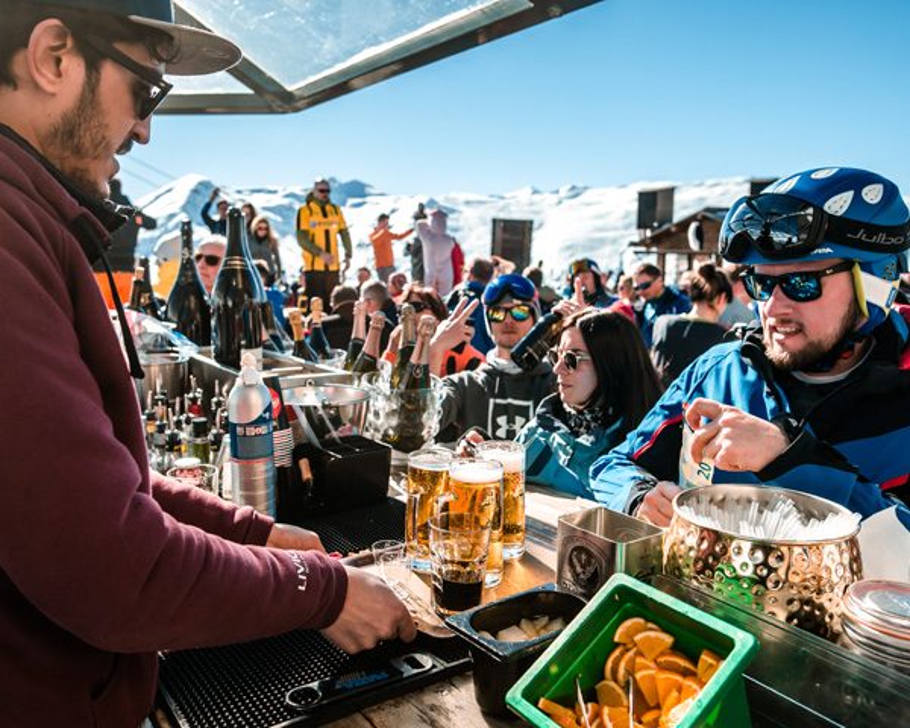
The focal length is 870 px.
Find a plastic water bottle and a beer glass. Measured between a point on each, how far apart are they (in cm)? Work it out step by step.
Plastic water bottle: pixel (251, 440), depth ≈ 120.6 cm
Beer glass: pixel (423, 499), depth ≈ 114.0 cm
Gap across the image ≈ 25.3 cm
Depth gap = 120.6 − 114.0 = 6.6 cm
Distance = √(gap across the image² + depth gap²) = √(25.3² + 6.6²) = 26.1 cm
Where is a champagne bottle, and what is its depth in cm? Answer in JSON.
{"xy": [237, 301], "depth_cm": 199.5}
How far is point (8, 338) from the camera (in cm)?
72.4
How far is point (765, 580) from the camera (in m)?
0.795
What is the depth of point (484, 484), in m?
1.044
